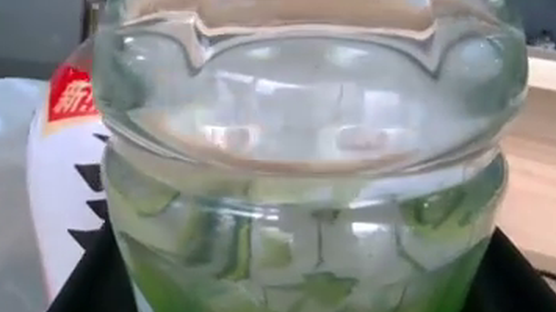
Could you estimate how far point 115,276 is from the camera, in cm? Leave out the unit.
8.8
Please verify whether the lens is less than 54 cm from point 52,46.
yes
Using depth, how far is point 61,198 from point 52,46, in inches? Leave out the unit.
11.9
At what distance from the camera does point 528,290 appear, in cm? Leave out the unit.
8.6
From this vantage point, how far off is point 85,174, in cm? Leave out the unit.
12.8
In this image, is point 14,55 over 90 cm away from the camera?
no
